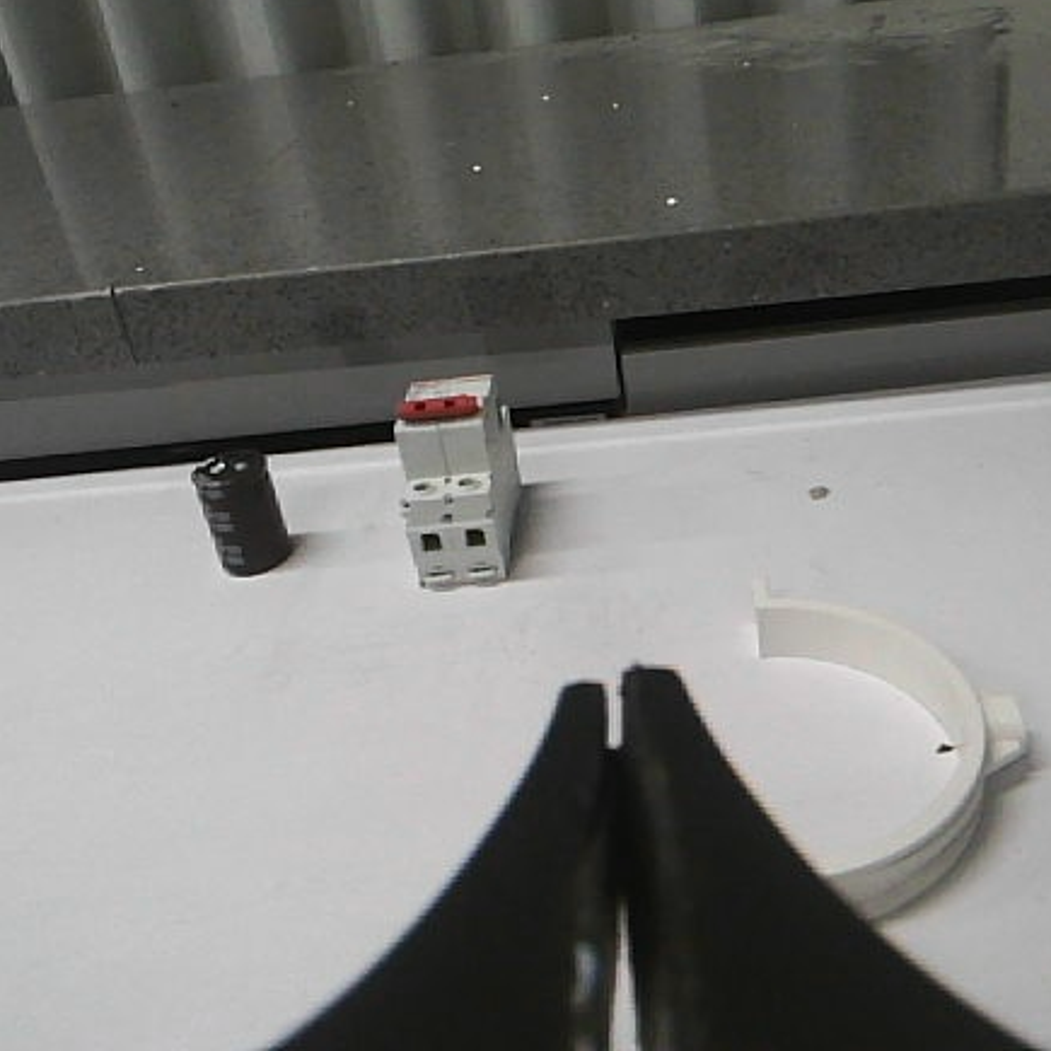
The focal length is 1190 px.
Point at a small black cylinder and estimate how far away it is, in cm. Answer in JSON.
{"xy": [233, 484], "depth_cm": 48.9}
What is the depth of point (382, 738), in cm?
40.5
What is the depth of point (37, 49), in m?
1.063
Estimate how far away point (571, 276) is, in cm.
55.1
